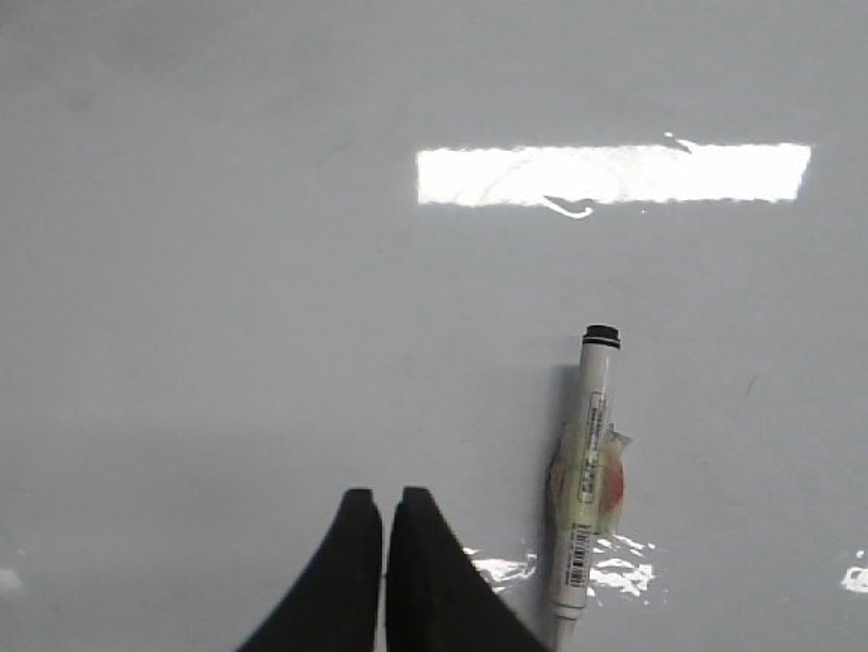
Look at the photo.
Input: What's the left-right separation from the fingertips to the large glossy white-grey whiteboard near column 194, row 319?
1. 8.2 cm right
2. 8.2 cm left
Output: 2. 8.2 cm left
Input: Relative to my gripper, is the marker on the left or the right?
1. left
2. right
Output: 2. right
Input: Let me know the depth of the marker.
1. 92.3 cm
2. 29.6 cm
3. 162.9 cm
4. 52.3 cm
Output: 2. 29.6 cm
